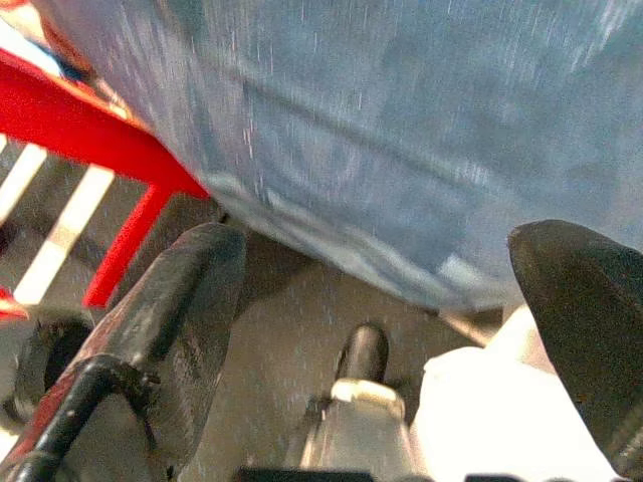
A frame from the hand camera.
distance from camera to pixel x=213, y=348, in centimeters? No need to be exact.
Maybe 7 cm.
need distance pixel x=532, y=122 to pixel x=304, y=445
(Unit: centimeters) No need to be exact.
Straight line: 24 cm.
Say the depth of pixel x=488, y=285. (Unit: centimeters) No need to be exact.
Pixel x=488, y=285 sits about 26 cm away.
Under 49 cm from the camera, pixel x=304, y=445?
yes
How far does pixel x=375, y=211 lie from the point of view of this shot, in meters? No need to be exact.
About 0.24 m from the camera.
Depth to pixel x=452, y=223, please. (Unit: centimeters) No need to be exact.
About 21 cm from the camera.
